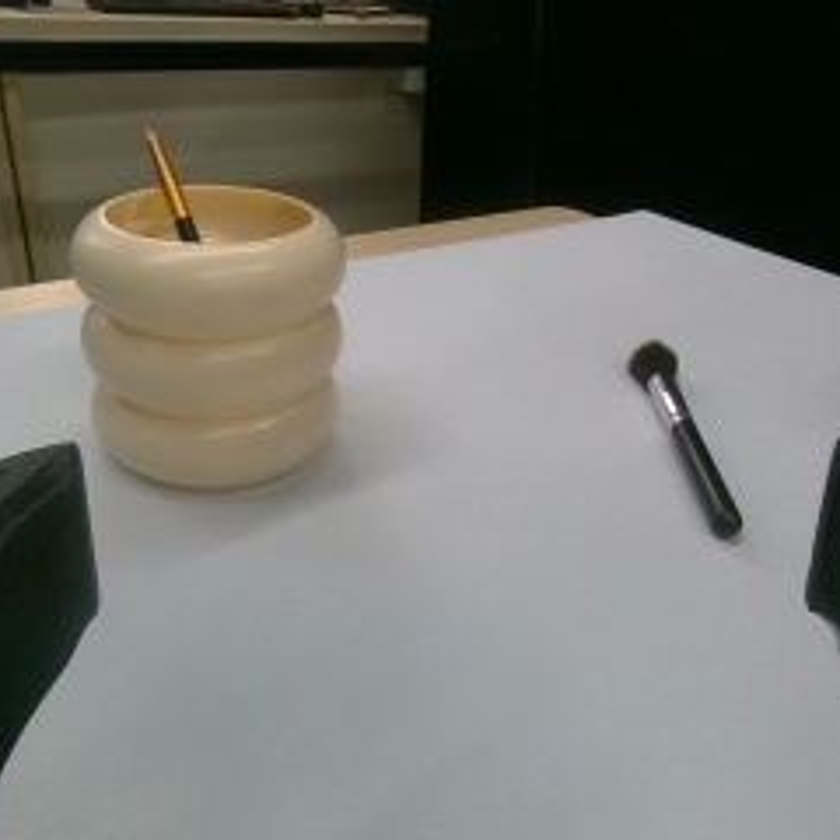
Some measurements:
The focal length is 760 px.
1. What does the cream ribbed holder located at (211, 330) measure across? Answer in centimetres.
9.7cm
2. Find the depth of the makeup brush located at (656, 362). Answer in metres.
0.402m
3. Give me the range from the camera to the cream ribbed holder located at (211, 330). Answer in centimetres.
26.2cm
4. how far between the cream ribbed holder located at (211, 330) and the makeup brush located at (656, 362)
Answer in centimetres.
24.8cm
